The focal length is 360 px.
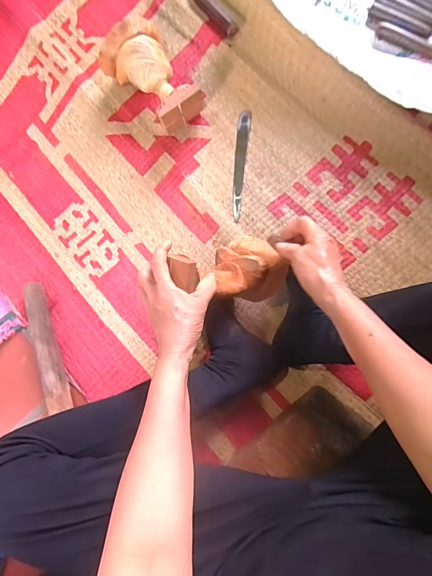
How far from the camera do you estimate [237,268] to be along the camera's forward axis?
53.9cm

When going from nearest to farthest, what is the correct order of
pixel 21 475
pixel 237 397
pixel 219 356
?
pixel 21 475 → pixel 219 356 → pixel 237 397

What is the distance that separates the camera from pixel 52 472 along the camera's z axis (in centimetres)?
41.1

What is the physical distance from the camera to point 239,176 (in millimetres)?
627

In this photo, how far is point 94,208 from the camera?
0.67 meters

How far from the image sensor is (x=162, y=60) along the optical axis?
59.1 centimetres

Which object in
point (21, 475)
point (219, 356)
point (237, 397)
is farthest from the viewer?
point (237, 397)

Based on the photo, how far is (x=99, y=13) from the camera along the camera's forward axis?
0.67m

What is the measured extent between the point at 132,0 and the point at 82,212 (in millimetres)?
399

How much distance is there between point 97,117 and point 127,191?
0.495ft

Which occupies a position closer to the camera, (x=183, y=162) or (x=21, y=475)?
(x=21, y=475)

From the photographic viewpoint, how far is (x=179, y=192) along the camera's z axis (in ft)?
2.11

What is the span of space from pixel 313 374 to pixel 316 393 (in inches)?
1.56

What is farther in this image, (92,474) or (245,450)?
(245,450)

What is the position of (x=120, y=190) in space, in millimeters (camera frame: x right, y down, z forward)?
(-174, -179, 660)

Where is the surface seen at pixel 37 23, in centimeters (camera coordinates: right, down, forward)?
(-33.7, -50.0, 68.1)

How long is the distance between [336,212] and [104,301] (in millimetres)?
434

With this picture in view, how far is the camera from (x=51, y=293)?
672 mm

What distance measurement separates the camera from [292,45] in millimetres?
601

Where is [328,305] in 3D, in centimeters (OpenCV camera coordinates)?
(13.0, 2.0, 41.8)

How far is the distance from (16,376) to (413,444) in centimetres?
65.4

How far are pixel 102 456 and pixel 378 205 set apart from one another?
0.55 meters
